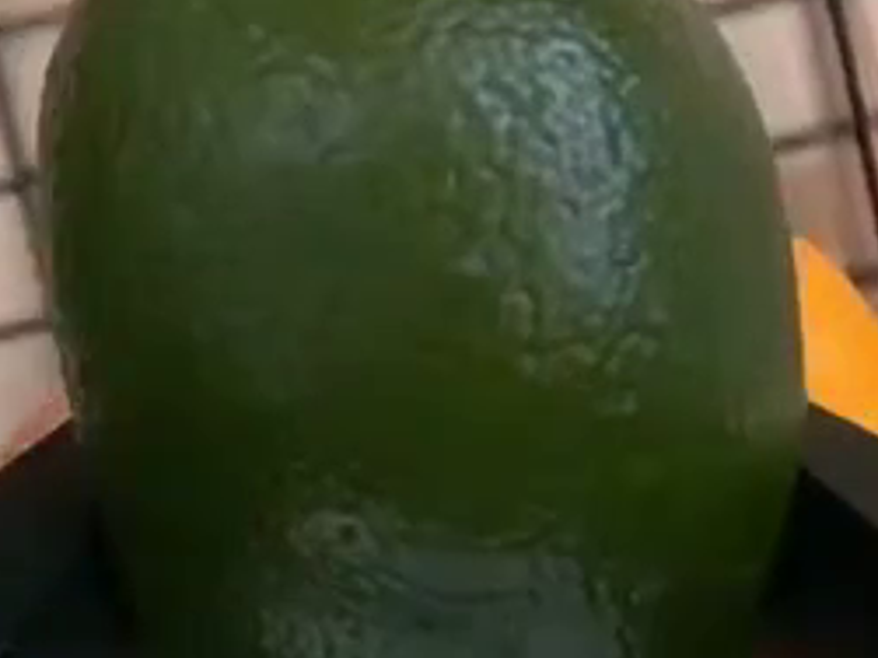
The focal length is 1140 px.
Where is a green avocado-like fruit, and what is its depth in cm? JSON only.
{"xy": [425, 288], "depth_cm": 6.4}
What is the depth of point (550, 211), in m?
0.065
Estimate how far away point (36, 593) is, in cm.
6.3
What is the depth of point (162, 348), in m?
0.068
